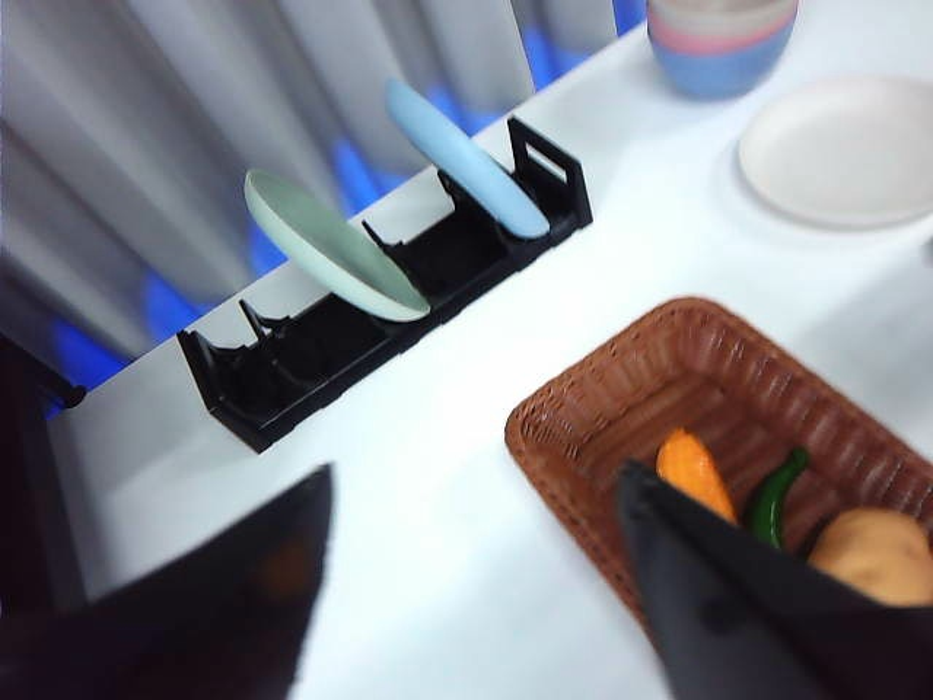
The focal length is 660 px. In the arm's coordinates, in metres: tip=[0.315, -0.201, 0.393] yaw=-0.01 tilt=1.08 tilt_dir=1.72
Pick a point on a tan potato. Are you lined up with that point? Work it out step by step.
Tan potato: at (872, 547)
Where the gripper would land, going straight down: below the image
Error right in the image ≈ 0.144 m
Error up in the image ≈ 0.090 m
Image right, in the arm's axes = (cos(yaw), sin(yaw)) = (cos(-0.01), sin(-0.01)) = (1.000, -0.010)
Image up, in the arm's axes = (-sin(yaw), cos(yaw)) = (0.010, 1.000)
Move = error right · image right + error up · image up = 0.144 · (1.000, -0.010) + 0.090 · (0.010, 1.000) = (0.145, 0.089) m
Target = tip + move = (0.315, -0.201) + (0.145, 0.089) = (0.460, -0.112) m
Length of the move = √(0.145² + 0.089²) = 0.170 m
Lined up (within 0.02 m)? 0.170 ≥ 0.02, so no
